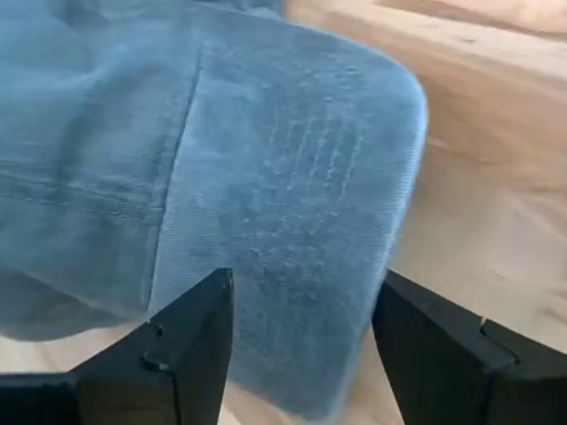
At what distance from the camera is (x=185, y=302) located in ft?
0.268

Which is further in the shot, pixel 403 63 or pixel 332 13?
pixel 332 13

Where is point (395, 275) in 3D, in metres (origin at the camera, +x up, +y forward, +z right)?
(-0.015, 0.100, 0.027)

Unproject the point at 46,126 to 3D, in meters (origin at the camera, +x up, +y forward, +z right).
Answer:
(0.029, 0.138, -0.081)

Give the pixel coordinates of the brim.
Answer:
[293,239]

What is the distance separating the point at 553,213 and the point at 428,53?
6.9 centimetres

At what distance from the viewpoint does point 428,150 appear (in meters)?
0.146

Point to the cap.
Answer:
(160, 173)

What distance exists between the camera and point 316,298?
11.3 centimetres

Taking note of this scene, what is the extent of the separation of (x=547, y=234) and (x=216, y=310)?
100 mm

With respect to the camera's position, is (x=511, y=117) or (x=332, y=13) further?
(x=332, y=13)

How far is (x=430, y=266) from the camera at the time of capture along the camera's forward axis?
14.1 centimetres

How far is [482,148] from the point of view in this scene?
135mm

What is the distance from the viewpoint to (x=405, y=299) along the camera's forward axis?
3.32 inches

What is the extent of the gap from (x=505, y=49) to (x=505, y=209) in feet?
0.170

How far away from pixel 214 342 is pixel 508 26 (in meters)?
0.132

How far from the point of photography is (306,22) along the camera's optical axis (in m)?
0.185

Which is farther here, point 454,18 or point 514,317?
point 454,18

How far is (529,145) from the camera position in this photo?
128 mm
